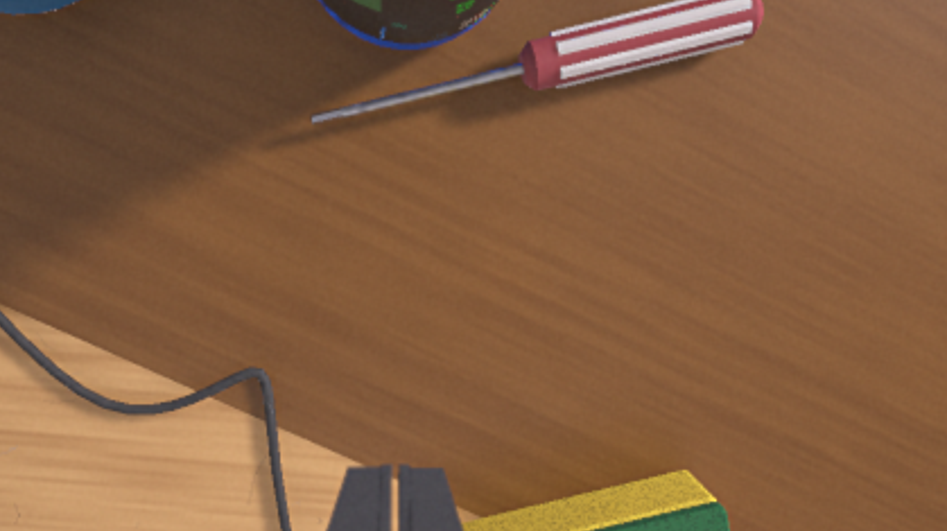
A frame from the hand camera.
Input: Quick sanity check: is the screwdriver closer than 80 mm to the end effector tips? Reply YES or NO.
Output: NO
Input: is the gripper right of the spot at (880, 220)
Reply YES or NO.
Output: NO
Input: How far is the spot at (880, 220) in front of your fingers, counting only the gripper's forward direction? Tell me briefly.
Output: I'd say 148 mm.
